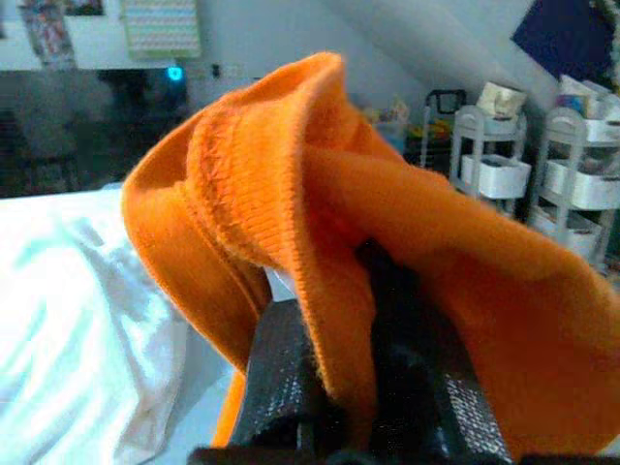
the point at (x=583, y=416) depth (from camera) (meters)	0.08
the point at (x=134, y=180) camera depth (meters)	0.09
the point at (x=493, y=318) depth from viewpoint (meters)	0.08
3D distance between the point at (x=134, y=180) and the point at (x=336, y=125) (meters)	0.05
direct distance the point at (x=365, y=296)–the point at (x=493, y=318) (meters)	0.03
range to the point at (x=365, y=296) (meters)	0.07
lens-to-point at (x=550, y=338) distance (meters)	0.08
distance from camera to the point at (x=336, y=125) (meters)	0.08
